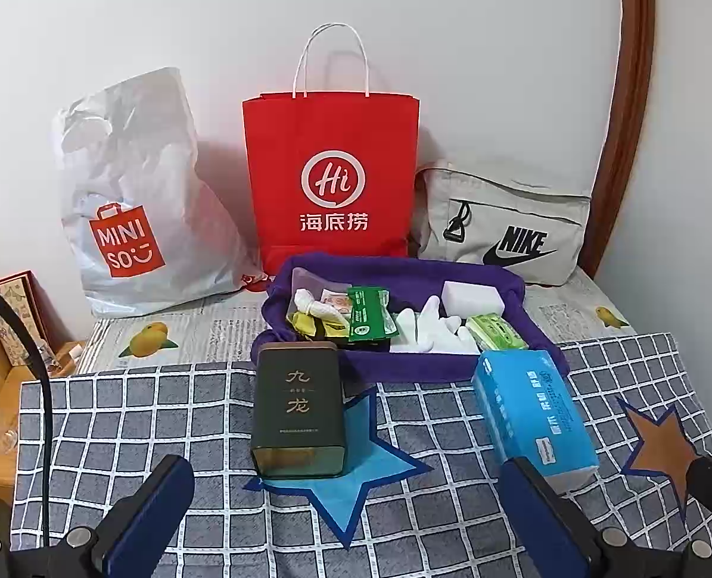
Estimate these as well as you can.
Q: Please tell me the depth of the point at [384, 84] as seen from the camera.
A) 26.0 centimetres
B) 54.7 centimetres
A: B) 54.7 centimetres
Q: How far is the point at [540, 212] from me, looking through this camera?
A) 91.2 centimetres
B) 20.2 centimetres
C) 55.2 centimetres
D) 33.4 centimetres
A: C) 55.2 centimetres
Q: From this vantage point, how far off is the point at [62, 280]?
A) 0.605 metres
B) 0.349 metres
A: A) 0.605 metres
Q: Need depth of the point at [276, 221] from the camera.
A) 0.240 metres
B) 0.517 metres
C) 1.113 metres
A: B) 0.517 metres
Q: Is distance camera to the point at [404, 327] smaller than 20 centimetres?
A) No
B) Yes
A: A) No
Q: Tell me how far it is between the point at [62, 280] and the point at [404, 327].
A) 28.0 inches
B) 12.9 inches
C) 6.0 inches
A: A) 28.0 inches
